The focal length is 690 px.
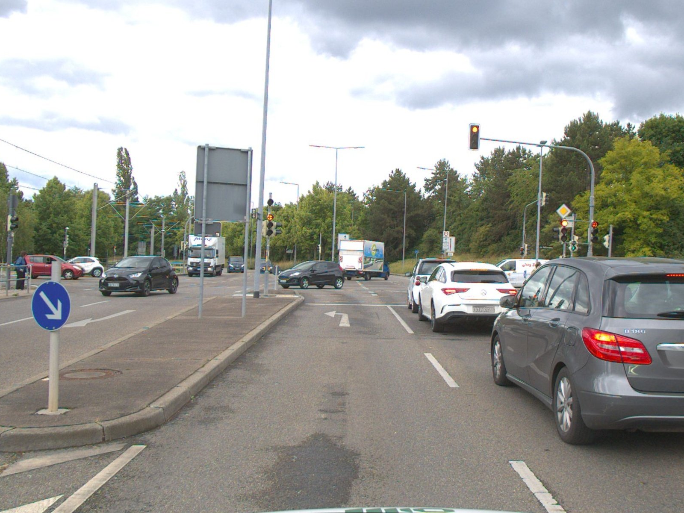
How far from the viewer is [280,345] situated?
11.9 meters

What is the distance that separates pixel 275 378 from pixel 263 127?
15.7m

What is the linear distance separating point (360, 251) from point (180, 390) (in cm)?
5147

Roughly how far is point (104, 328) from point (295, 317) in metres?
4.87

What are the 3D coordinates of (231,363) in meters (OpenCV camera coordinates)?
(-1.53, 1.41, 9.63)

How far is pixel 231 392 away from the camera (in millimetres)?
7755

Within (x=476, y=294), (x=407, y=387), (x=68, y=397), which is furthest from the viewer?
(x=476, y=294)

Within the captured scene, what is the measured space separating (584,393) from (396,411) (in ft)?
6.73

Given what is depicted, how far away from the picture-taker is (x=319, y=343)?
1235 centimetres

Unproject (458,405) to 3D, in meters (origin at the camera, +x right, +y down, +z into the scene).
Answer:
(1.23, 1.49, 7.27)

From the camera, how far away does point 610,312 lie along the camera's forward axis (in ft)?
17.3

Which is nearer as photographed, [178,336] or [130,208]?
[178,336]

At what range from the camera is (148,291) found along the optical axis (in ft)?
86.3

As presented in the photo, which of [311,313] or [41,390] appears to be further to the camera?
[311,313]

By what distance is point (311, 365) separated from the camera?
32.1 feet

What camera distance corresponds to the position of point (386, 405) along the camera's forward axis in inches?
282

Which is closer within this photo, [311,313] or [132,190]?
[311,313]

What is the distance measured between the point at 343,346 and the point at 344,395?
14.6 ft

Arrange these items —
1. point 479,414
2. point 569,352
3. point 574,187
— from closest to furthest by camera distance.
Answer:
point 569,352
point 479,414
point 574,187

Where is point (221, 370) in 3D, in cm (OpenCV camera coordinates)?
(-153, 138, 885)

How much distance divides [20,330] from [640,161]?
6338cm

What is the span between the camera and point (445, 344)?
12.2m

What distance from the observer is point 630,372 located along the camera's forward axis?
513 centimetres
